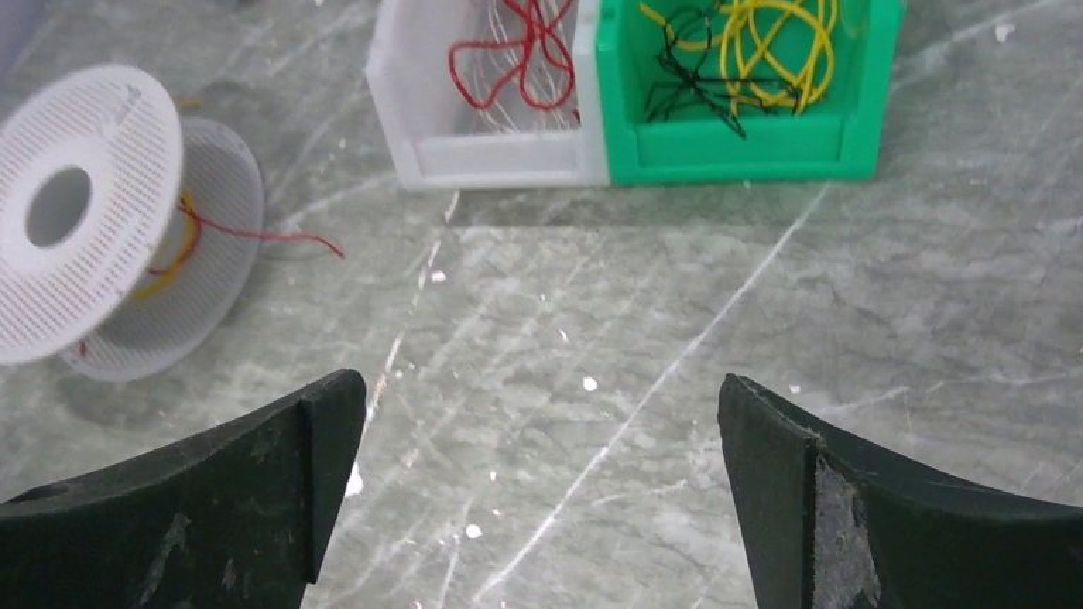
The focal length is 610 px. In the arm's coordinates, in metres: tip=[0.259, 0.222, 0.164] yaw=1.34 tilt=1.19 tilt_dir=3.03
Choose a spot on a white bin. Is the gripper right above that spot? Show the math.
White bin: at (446, 158)
Where the gripper would land: (654, 446)
Gap right in the image ≈ -0.098 m
Gap up in the image ≈ 0.150 m
Image right, in the arm's axes = (cos(yaw), sin(yaw)) = (cos(1.34), sin(1.34)) = (0.229, 0.973)
Image up, in the arm's axes = (-sin(yaw), cos(yaw)) = (-0.973, 0.229)
Move = gap right · image right + gap up · image up = -0.098 · (0.229, 0.973) + 0.150 · (-0.973, 0.229) = (-0.168, -0.061) m
Target = tip + move = (0.259, 0.222) + (-0.168, -0.061) = (0.091, 0.161) m
Distance to move = √((-0.168)² + (-0.061)²) = 0.179 m
Lined up (within 0.02 m)? 0.179 ≥ 0.02, so no
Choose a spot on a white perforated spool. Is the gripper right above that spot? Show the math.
White perforated spool: at (93, 127)
Where the gripper would land: (654, 446)
Gap right in the image ≈ -0.337 m
Gap up in the image ≈ 0.200 m
Image right, in the arm's axes = (cos(yaw), sin(yaw)) = (cos(1.34), sin(1.34)) = (0.229, 0.973)
Image up, in the arm's axes = (-sin(yaw), cos(yaw)) = (-0.973, 0.229)
Move = gap right · image right + gap up · image up = -0.337 · (0.229, 0.973) + 0.200 · (-0.973, 0.229) = (-0.272, -0.282) m
Target = tip + move = (0.259, 0.222) + (-0.272, -0.282) = (-0.013, -0.060) m
Distance to move = √((-0.272)² + (-0.282)²) = 0.392 m
Lined up (within 0.02 m)? 0.392 ≥ 0.02, so no
